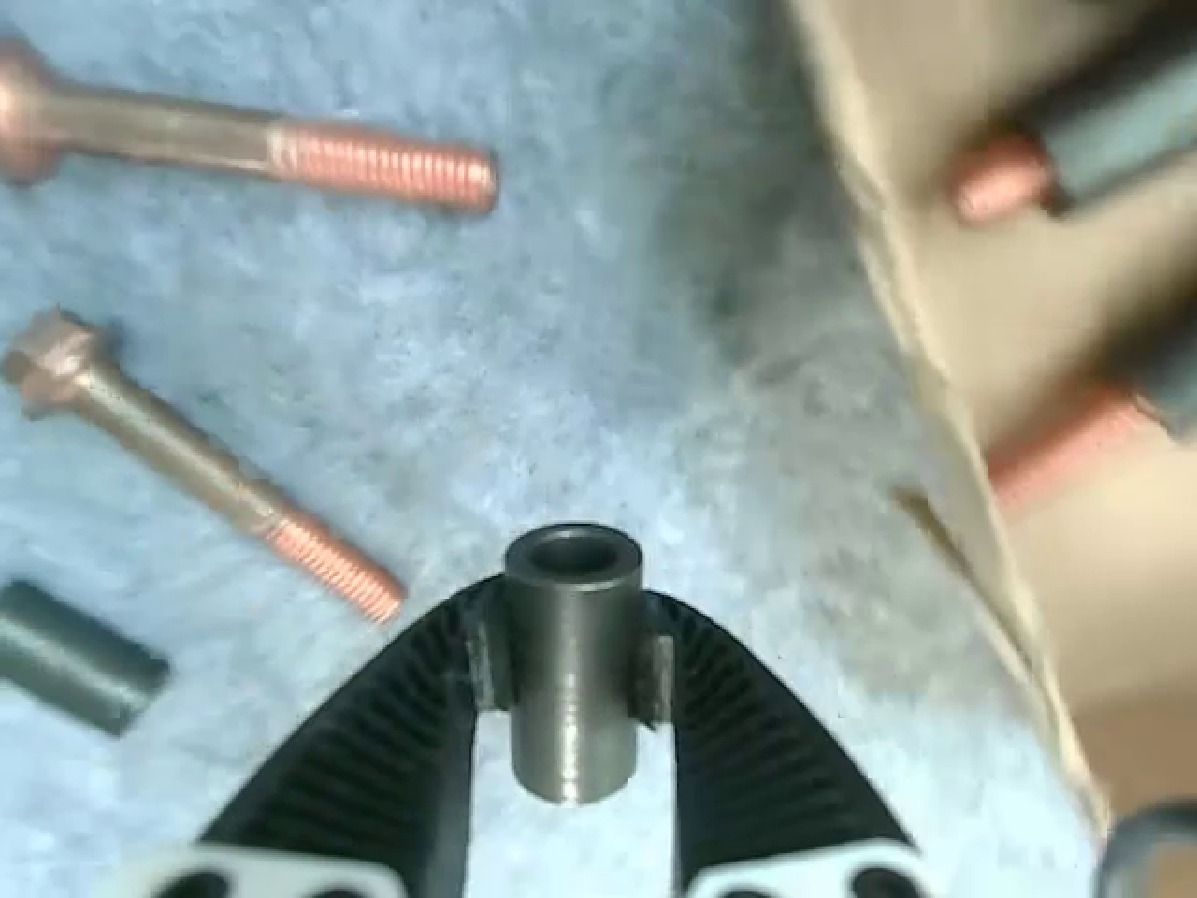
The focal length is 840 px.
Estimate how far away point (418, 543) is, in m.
0.157
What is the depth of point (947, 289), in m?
0.125
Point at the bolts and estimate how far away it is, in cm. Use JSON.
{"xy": [1001, 182], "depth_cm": 11.1}
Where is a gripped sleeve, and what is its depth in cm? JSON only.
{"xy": [575, 655], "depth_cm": 11.1}
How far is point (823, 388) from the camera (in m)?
0.137
